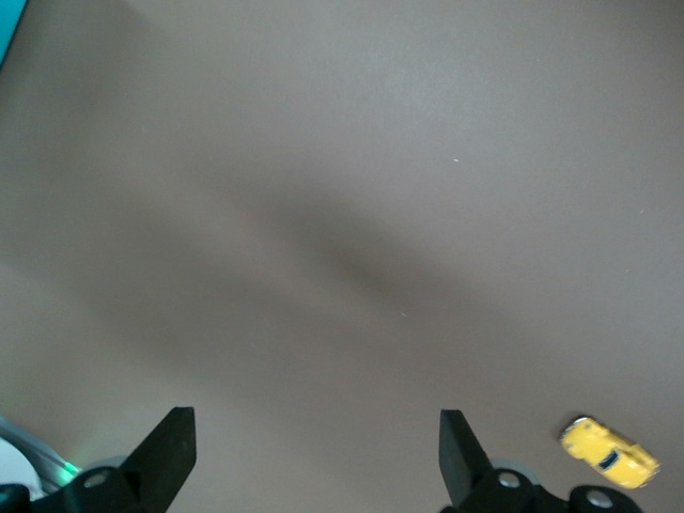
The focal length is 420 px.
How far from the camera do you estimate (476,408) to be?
488 millimetres

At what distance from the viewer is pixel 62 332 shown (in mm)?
520

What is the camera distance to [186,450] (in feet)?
0.469

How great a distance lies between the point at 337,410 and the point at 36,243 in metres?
0.413

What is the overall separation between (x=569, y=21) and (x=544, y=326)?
0.299 meters

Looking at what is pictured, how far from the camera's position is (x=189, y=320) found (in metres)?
0.495

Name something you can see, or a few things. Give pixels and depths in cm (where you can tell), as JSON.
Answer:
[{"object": "small yellow car", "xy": [609, 452], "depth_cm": 44.9}, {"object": "bin", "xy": [6, 13]}]

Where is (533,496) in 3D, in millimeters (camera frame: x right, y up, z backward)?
(45, -57, -99)

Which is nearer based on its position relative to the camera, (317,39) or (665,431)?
(317,39)

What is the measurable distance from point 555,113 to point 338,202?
22.7 cm

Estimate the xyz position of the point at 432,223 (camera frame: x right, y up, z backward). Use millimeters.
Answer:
(91, 39, -434)

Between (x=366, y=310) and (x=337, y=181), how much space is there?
14.7 centimetres

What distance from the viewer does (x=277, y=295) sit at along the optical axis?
47.4 centimetres

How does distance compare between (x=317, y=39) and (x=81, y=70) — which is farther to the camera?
(x=81, y=70)

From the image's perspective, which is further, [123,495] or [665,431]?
[665,431]

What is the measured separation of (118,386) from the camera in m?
0.534

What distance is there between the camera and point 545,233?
424 millimetres

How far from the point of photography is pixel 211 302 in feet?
1.594
